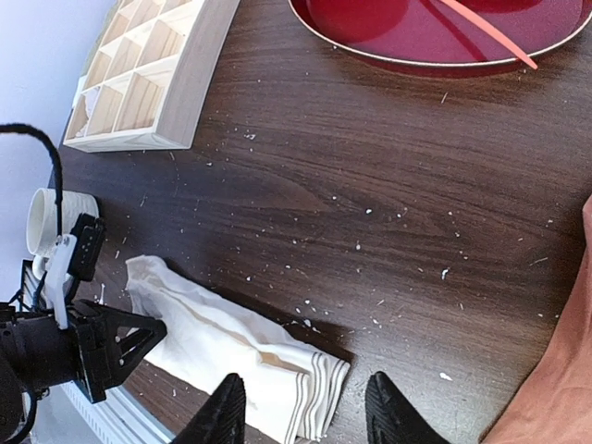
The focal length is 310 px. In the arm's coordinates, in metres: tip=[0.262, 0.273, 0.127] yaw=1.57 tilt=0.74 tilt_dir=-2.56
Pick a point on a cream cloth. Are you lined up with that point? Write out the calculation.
Cream cloth: at (216, 338)
Where the gripper would land, going straight down: (384, 331)
Offset right in the image ~ -0.128 m
Offset up in the image ~ -0.010 m
Image right, in the arm's axes = (cos(yaw), sin(yaw)) = (cos(1.57), sin(1.57)) = (0.001, 1.000)
Image up, in the arm's axes = (-sin(yaw), cos(yaw)) = (-1.000, 0.001)
Move = offset right * image right + offset up * image up = -0.128 * (0.001, 1.000) + (-0.010) * (-1.000, 0.001) = (0.010, -0.128) m
New position = tip + move = (0.262, 0.273) + (0.010, -0.128) = (0.272, 0.145) m
Length of the move = sqrt(0.010**2 + (-0.128)**2) = 0.128 m
Lined up (within 0.02 m)? 0.128 >= 0.02, so no
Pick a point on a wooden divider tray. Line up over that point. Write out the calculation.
Wooden divider tray: at (142, 97)
Where the gripper would land, going straight down: (384, 331)
Offset right in the image ~ -0.257 m
Offset up in the image ~ 0.248 m
Image right, in the arm's axes = (cos(yaw), sin(yaw)) = (cos(1.57), sin(1.57)) = (0.001, 1.000)
Image up, in the arm's axes = (-sin(yaw), cos(yaw)) = (-1.000, 0.001)
Move = offset right * image right + offset up * image up = -0.257 * (0.001, 1.000) + 0.248 * (-1.000, 0.001) = (-0.248, -0.257) m
New position = tip + move = (0.262, 0.273) + (-0.248, -0.257) = (0.014, 0.016) m
Length of the move = sqrt((-0.248)**2 + (-0.257)**2) = 0.357 m
Lined up already (within 0.02 m)? 0.357 >= 0.02, so no
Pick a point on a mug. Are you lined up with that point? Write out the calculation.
Mug: at (46, 216)
Where the gripper would land, going straight down: (384, 331)
Offset right in the image ~ -0.365 m
Offset up in the image ~ 0.103 m
Image right, in the arm's axes = (cos(yaw), sin(yaw)) = (cos(1.57), sin(1.57)) = (0.001, 1.000)
Image up, in the arm's axes = (-sin(yaw), cos(yaw)) = (-1.000, 0.001)
Move = offset right * image right + offset up * image up = -0.365 * (0.001, 1.000) + 0.103 * (-1.000, 0.001) = (-0.103, -0.365) m
New position = tip + move = (0.262, 0.273) + (-0.103, -0.365) = (0.159, -0.092) m
Length of the move = sqrt((-0.103)**2 + (-0.365)**2) = 0.379 m
Lined up (within 0.02 m)? 0.379 >= 0.02, so no
